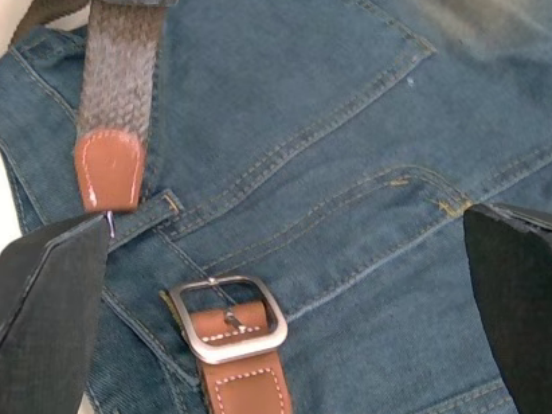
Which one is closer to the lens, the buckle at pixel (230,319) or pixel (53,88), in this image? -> the buckle at pixel (230,319)
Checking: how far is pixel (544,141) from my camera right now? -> 31.6 centimeters
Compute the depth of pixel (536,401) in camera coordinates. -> 7.9 centimeters
